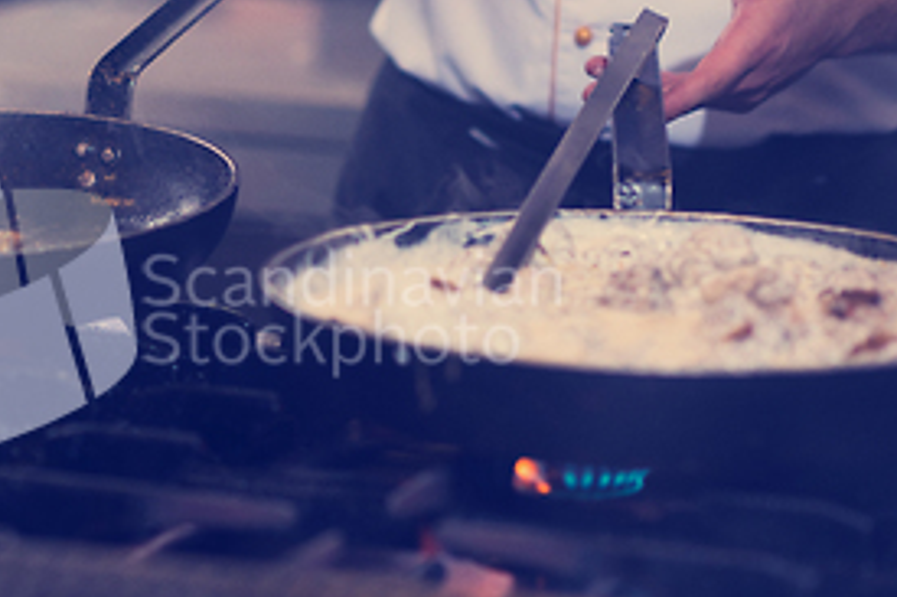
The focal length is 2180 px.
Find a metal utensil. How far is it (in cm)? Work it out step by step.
Location: (575, 148)
Opposite edges: (490, 288), (657, 14)
Size in the image = sqrt((657 - 490)**2 + (288 - 14)**2) = 321 px
Real size ~ 14.1 cm
Depth = focal length * real size / size in the image = 2180 * 14.1 / 321 = 95.8 cm
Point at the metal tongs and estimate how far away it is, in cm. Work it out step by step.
Location: (582, 135)
Opposite edges: (503, 288), (667, 21)
Size in the image = sqrt((667 - 503)**2 + (288 - 21)**2) = 313 px
Real size ~ 14.8 cm
Depth = focal length * real size / size in the image = 2180 * 14.8 / 313 = 103.1 cm
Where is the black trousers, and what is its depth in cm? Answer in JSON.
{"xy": [513, 148], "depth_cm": 131.9}
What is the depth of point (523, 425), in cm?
84.9
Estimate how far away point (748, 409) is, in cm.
82.6
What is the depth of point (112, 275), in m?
0.962
